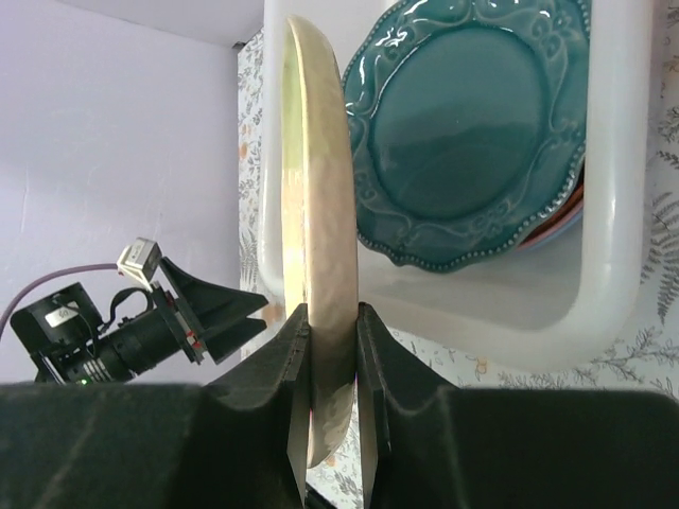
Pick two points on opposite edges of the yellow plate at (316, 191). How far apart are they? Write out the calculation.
True size ≈ 13.9 cm
Opposite edges: (311, 25), (327, 455)
Apparent size = sqrt((327 - 311)^2 + (455 - 25)^2) = 430 px
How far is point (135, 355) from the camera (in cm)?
43.1
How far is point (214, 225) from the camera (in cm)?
79.4
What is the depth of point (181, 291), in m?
0.433
